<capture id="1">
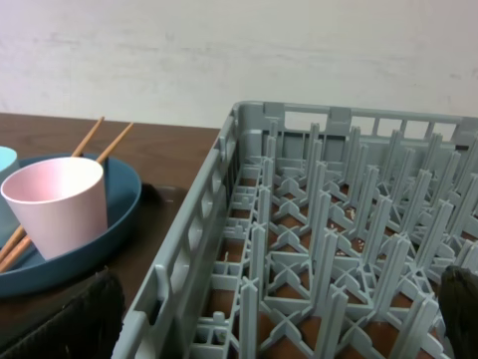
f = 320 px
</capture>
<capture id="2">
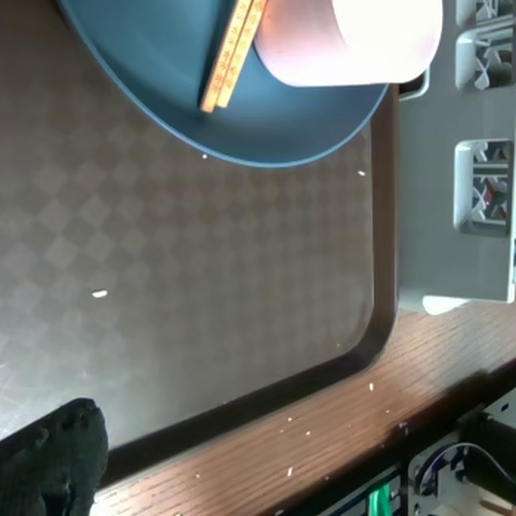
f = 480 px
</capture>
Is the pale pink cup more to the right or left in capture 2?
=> right
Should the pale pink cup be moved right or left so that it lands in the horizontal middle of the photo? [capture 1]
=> right
